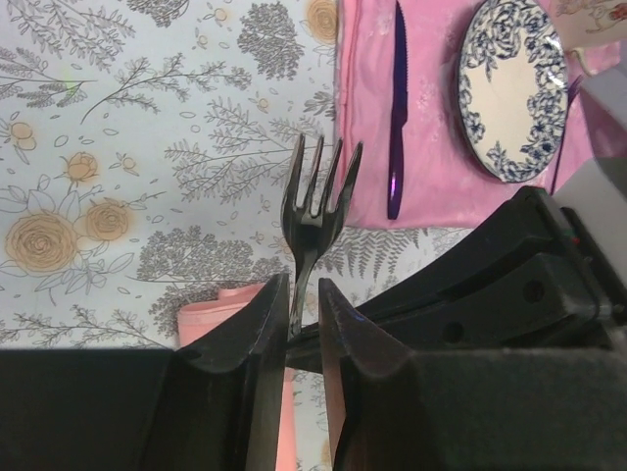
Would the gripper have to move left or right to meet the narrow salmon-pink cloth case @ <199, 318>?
left
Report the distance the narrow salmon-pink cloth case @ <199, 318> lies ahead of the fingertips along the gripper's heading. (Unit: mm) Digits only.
54
